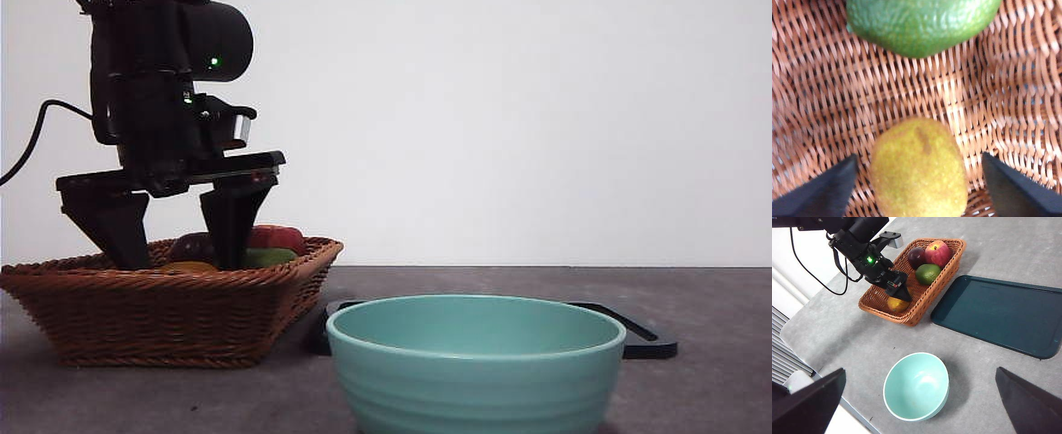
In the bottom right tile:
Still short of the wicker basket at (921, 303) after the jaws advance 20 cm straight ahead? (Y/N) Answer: Y.
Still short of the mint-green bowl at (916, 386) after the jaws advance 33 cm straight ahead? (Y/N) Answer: N.
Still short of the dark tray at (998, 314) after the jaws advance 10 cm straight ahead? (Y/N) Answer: Y.
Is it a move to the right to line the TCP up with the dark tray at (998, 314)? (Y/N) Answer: Y.
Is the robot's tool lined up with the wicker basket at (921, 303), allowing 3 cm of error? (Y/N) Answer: N.
